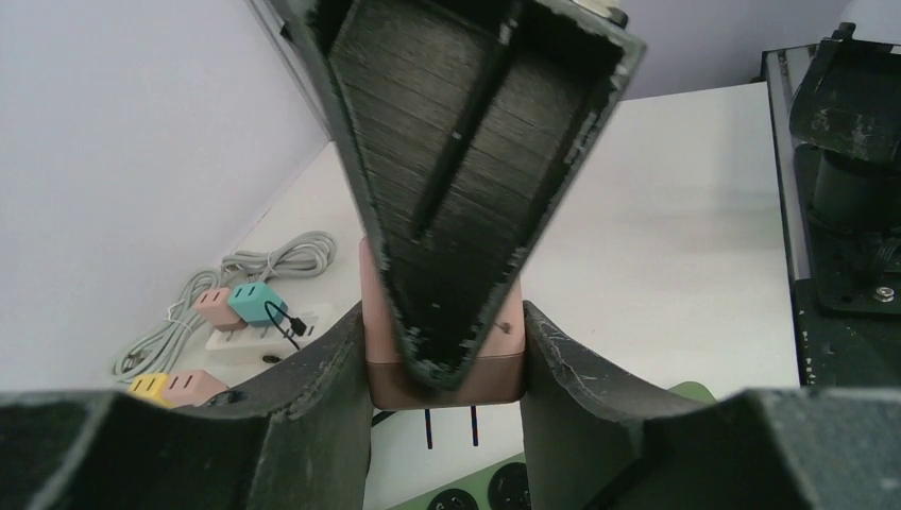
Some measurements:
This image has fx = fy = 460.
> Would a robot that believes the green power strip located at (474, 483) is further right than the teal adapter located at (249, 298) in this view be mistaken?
no
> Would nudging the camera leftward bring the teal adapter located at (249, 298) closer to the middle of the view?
yes
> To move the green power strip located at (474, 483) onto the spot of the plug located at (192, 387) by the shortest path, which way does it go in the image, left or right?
left
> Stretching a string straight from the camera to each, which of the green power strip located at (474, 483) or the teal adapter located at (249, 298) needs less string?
the green power strip
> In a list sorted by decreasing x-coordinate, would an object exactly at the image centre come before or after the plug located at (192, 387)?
before
